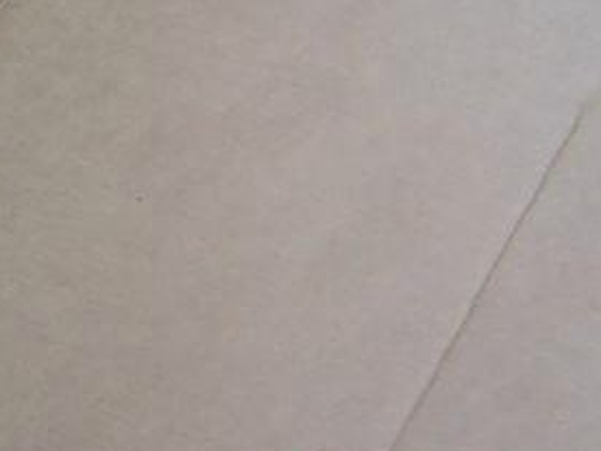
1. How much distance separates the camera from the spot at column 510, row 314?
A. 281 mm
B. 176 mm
A
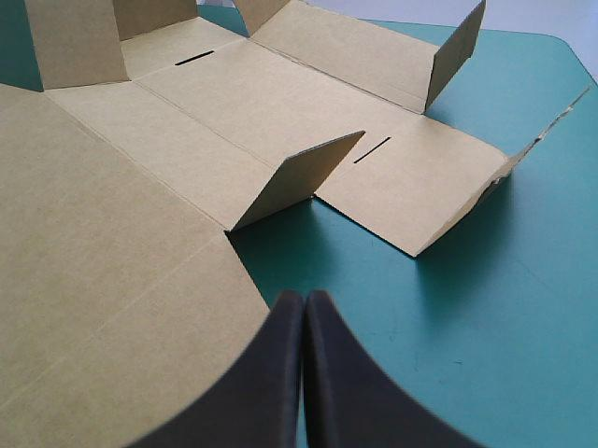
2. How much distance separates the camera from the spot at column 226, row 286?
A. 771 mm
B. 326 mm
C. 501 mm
B
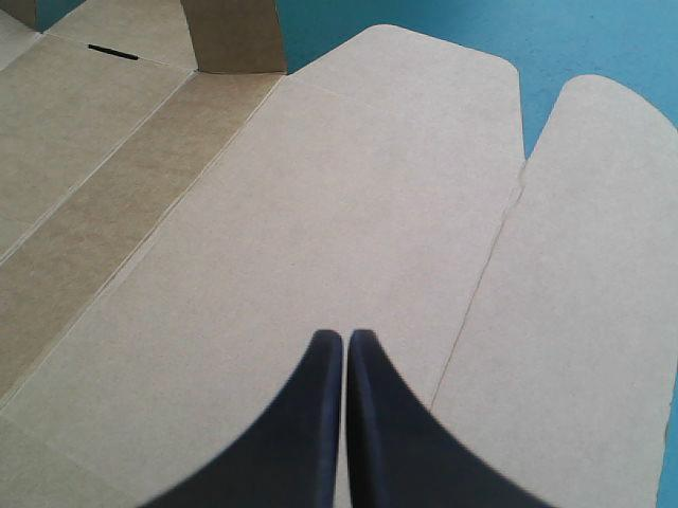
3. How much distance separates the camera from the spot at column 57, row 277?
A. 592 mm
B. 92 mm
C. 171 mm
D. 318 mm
D
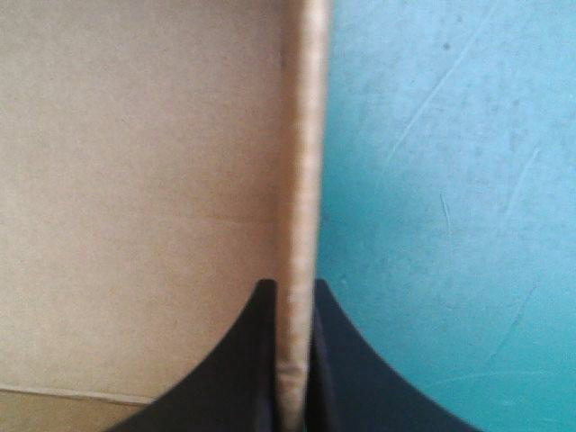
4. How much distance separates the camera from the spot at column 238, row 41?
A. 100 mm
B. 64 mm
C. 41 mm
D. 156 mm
D
